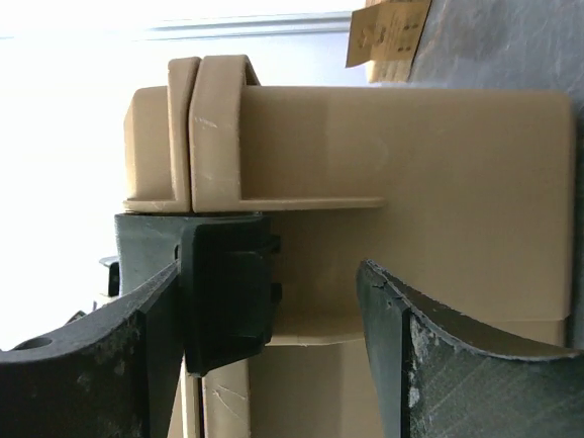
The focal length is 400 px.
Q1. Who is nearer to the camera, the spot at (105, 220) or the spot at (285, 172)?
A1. the spot at (285, 172)

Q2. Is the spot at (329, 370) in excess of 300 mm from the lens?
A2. nope

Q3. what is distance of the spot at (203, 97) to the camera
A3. 157 mm

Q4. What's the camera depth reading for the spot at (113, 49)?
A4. 743 mm

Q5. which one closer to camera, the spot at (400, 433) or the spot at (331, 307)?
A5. the spot at (400, 433)

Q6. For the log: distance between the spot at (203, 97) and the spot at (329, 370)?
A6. 137 mm

